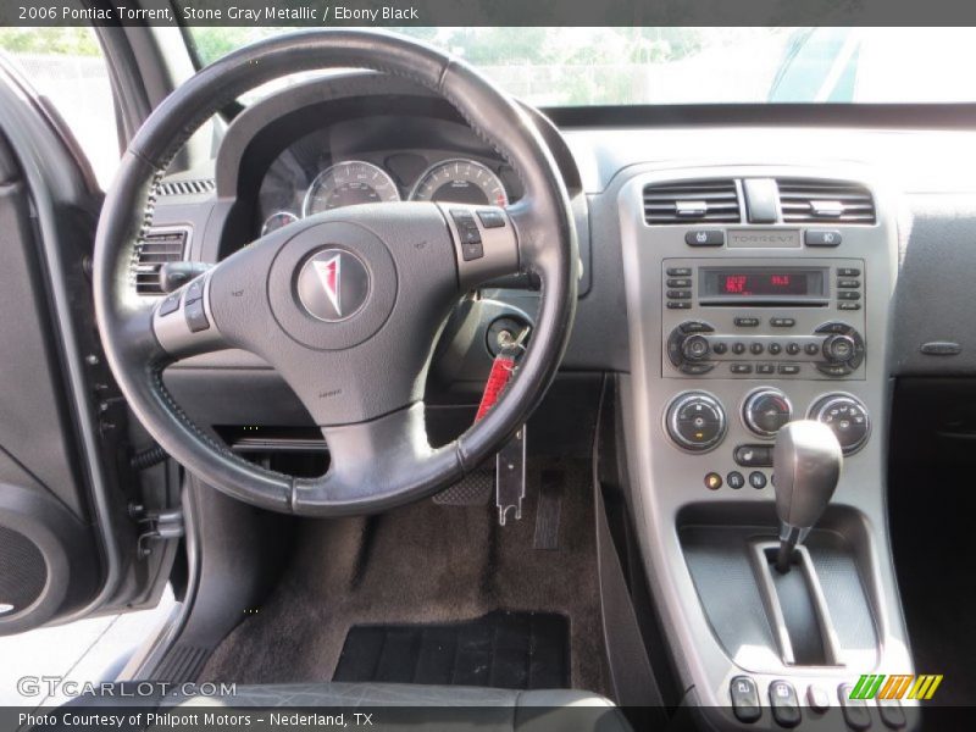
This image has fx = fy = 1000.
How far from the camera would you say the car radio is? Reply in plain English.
It's 0.966 meters away.
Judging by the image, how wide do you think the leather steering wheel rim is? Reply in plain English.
I'd put it at 0.390 meters.
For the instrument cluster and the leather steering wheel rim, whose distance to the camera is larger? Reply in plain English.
The instrument cluster.
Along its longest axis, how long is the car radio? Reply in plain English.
Somewhere around 0.193 meters.
